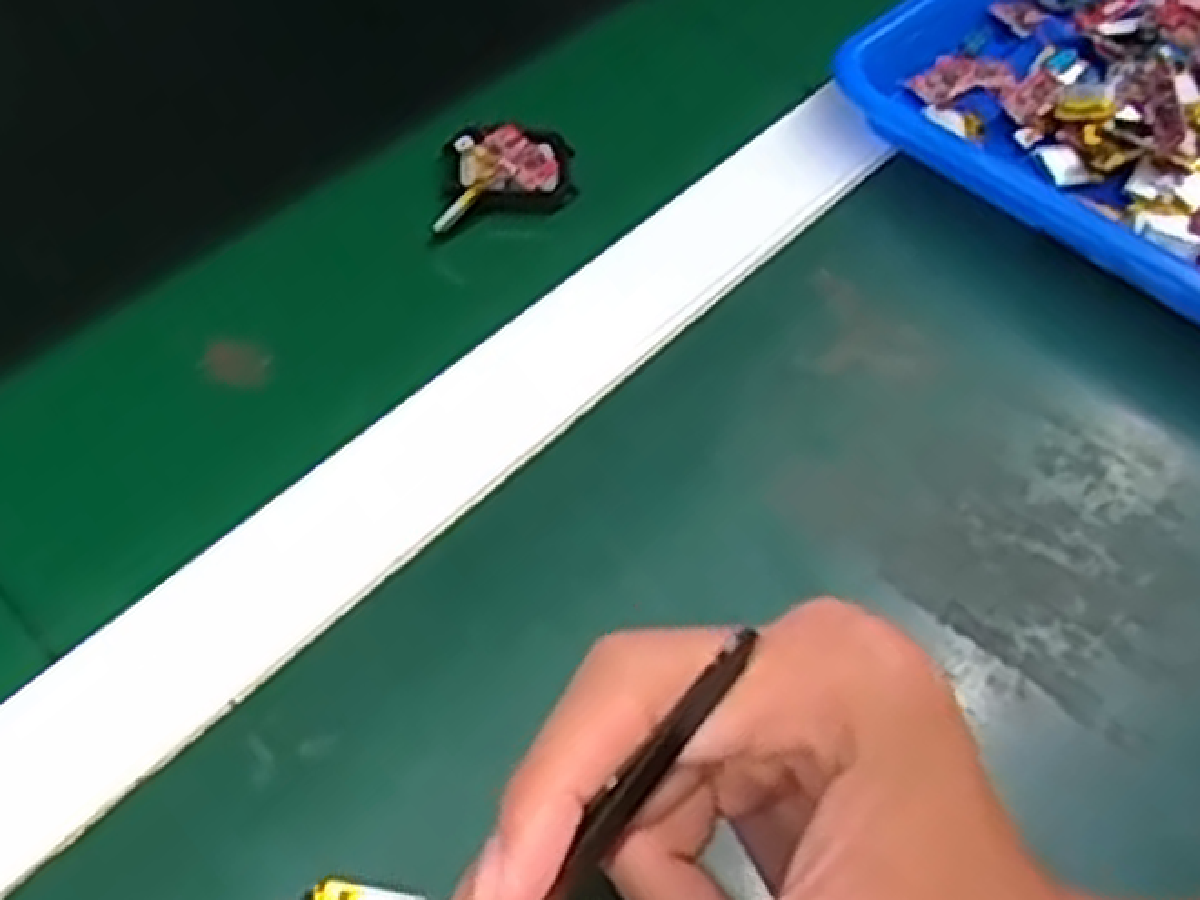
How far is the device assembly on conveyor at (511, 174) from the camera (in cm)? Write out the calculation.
Opposite edges: (430, 226), (575, 187)
Actual size ≈ 5.6 cm
Size in pixels = √((575 − 430)² + (226 − 187)²) = 150 px
Focal length ≈ 1320 px
Depth = focal length × actual size / size in pixels = 1320 × 5.6 / 150 = 49.3 cm
